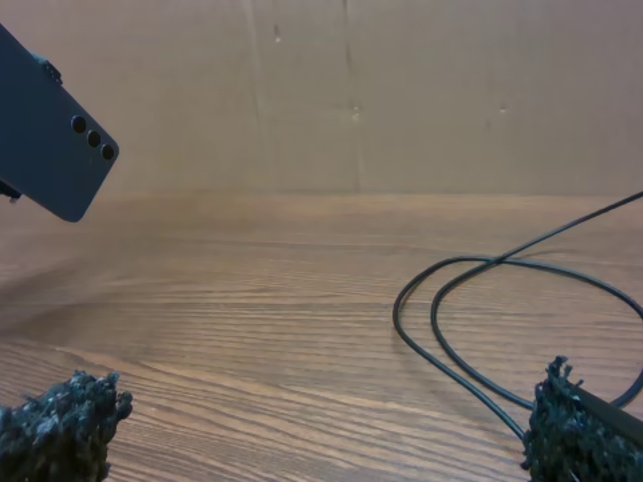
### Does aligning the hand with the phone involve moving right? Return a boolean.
false

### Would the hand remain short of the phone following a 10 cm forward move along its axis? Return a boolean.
true

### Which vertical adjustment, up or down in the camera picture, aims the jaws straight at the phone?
up

